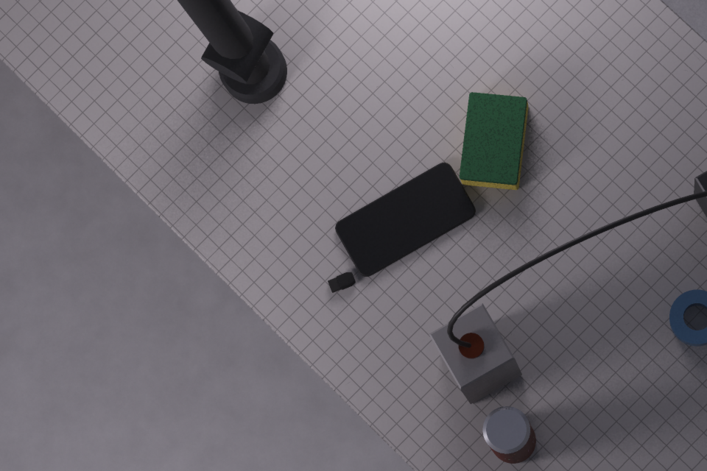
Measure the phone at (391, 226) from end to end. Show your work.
Physical span: about 15.6 cm
Edge pixels: (348, 252), (462, 186)
Span in pixels = sqrt((462 - 348)^2 + (252 - 186)^2) = 132 px
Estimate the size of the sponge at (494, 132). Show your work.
Physical span: about 10.9 cm
Edge pixels: (488, 186), (499, 95)
Span in pixels = sqrt((499 - 488)^2 + (186 - 95)^2) = 92 px
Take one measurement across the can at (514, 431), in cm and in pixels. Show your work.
Physical span: about 5.2 cm
Edge pixels: (488, 445), (530, 424)
Span in pixels = sqrt((530 - 488)^2 + (445 - 424)^2) = 47 px
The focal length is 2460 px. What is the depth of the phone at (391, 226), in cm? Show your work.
Distance = focal length * physical span / span in pixels = 2460 * 15.6 / 132 = 290.7 cm
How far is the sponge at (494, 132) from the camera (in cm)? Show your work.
Distance = focal length * physical span / span in pixels = 2460 * 10.9 / 92 = 291.5 cm
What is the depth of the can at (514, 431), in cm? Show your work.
Distance = focal length * physical span / span in pixels = 2460 * 5.2 / 47 = 272.2 cm
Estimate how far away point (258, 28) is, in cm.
283.4
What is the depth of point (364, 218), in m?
2.927
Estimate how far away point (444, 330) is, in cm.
274.8
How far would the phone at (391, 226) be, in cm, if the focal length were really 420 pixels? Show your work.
Distance = focal length * physical span / span in pixels = 420 * 15.6 / 132 = 49.6 cm
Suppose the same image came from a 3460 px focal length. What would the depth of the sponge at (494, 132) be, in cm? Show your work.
Distance = focal length * physical span / span in pixels = 3460 * 10.9 / 92 = 409.9 cm
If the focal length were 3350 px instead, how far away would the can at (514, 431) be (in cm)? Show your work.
Distance = focal length * physical span / span in pixels = 3350 * 5.2 / 47 = 370.6 cm
